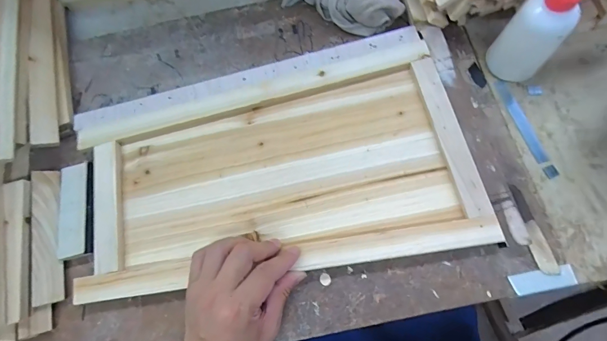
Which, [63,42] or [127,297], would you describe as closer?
[127,297]

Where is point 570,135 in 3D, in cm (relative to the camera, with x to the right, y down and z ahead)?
(31.9, -4.2, 38.5)

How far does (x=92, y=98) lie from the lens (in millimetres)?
445

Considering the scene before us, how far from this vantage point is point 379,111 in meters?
0.40

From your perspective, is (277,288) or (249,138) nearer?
(277,288)

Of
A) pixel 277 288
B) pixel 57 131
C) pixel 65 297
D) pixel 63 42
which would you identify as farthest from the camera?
pixel 63 42

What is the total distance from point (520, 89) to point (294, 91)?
286 mm

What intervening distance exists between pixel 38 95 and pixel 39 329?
0.28 m

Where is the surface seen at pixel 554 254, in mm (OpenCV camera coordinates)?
(262, 87, 337)

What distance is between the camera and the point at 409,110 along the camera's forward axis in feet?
1.29

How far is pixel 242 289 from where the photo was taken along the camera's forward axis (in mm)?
285

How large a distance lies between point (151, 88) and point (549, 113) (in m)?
0.51

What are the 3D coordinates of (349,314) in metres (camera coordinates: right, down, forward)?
(0.048, 0.150, 0.335)

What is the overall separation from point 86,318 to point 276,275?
22.5 centimetres

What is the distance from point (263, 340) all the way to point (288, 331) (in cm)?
4.4

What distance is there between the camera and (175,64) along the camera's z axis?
17.77 inches

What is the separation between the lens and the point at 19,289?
1.112 ft

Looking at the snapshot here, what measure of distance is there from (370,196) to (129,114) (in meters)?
0.32

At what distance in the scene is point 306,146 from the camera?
1.276ft

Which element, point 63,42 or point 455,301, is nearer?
point 455,301

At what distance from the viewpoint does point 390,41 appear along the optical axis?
417mm

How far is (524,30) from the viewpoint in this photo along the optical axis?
13.93 inches

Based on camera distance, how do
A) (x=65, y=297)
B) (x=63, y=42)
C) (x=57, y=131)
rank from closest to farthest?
(x=65, y=297) → (x=57, y=131) → (x=63, y=42)
